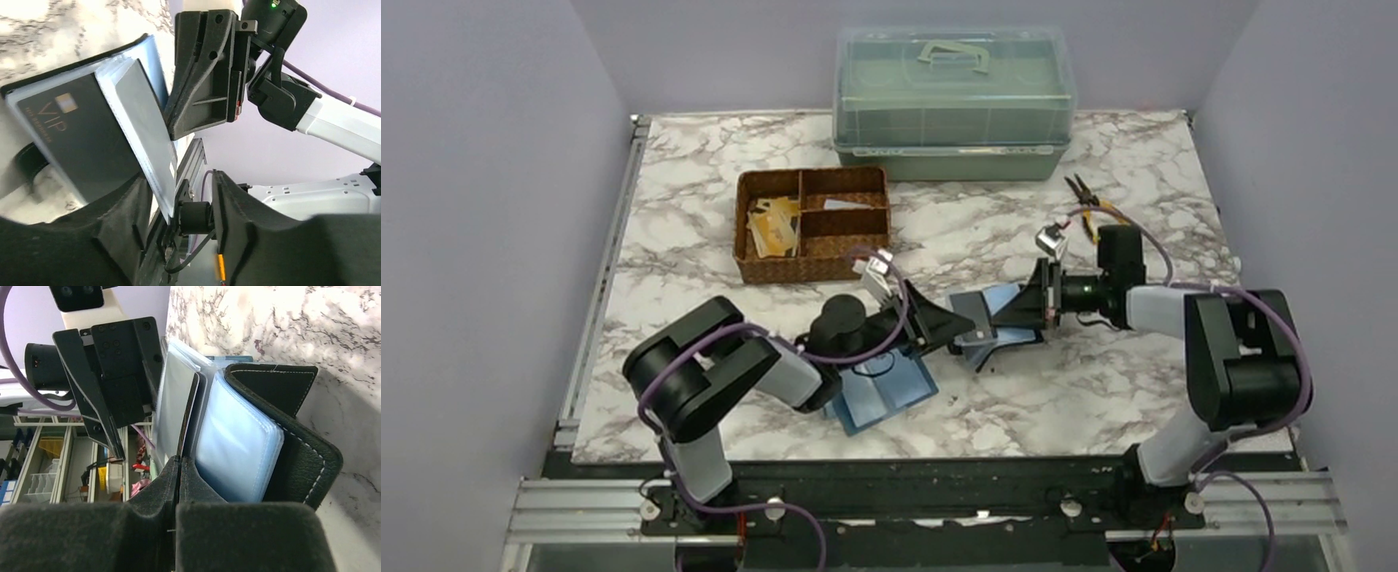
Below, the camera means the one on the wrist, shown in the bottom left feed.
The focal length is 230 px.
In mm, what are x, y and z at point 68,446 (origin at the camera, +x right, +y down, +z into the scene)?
(-1393, 171, 2599)

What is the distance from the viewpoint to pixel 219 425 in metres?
0.111

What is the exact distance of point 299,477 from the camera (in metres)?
0.087

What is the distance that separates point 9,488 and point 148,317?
2.562 meters

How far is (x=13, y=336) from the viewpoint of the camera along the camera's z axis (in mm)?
674

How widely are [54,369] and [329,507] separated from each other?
296mm

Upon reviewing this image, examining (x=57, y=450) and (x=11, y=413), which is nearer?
(x=11, y=413)

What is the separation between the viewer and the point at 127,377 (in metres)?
0.227

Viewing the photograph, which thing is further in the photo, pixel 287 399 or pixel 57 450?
pixel 57 450

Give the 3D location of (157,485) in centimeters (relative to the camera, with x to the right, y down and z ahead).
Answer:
(-1.4, 2.2, 9.5)

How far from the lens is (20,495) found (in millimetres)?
2072

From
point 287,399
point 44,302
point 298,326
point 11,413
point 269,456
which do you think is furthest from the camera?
point 44,302

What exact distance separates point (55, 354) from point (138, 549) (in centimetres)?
28.2

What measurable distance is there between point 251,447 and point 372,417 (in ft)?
0.296

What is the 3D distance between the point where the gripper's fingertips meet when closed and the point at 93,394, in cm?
9.9

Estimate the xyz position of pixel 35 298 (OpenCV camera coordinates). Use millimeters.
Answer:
(-428, -359, 629)

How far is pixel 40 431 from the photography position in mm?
2618

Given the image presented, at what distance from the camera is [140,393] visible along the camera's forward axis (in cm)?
23.5

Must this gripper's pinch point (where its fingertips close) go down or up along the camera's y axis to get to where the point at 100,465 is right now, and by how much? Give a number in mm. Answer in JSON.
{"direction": "down", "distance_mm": 344}

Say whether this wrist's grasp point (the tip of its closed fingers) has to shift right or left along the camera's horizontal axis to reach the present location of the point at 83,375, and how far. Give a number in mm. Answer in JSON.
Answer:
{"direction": "left", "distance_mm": 84}

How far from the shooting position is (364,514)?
0.452 ft

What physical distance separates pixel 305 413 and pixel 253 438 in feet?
0.367

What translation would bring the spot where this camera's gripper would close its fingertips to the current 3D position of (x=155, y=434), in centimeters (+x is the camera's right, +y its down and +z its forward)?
(-2.5, -1.6, 4.7)

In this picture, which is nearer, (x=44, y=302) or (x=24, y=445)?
(x=44, y=302)

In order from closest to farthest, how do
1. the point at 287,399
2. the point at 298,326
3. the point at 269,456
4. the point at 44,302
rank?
1. the point at 269,456
2. the point at 287,399
3. the point at 298,326
4. the point at 44,302

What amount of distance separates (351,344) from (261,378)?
6.4cm

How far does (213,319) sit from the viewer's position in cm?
35.0
